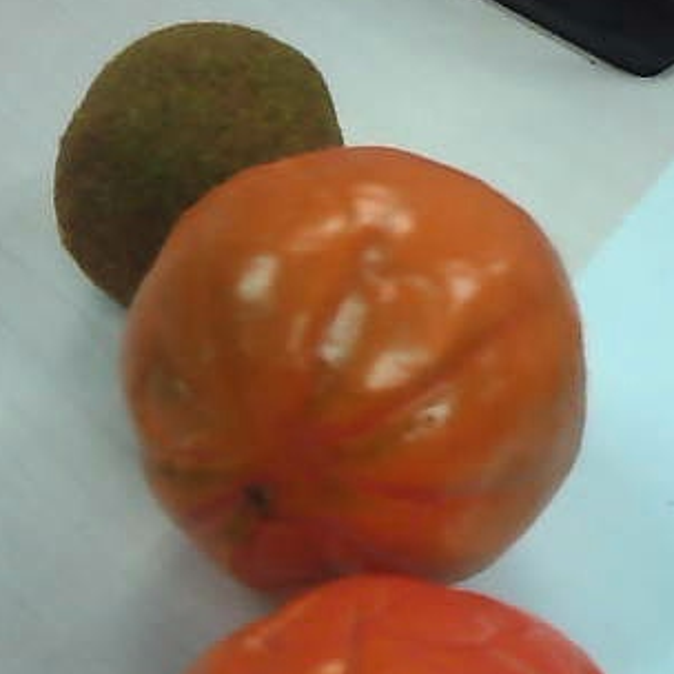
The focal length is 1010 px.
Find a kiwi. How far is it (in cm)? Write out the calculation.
Pixel: (202, 103)
Edges: (58, 228), (293, 49)
Apparent size = √((293 - 58)² + (228 - 49)²) = 295 px
Physical size ≈ 6.3 cm
Depth = focal length · physical size / apparent size = 1010 · 6.3 / 295 = 21.6 cm
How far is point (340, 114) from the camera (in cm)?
28.4
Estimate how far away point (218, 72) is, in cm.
20.7
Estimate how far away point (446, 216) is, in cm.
14.9
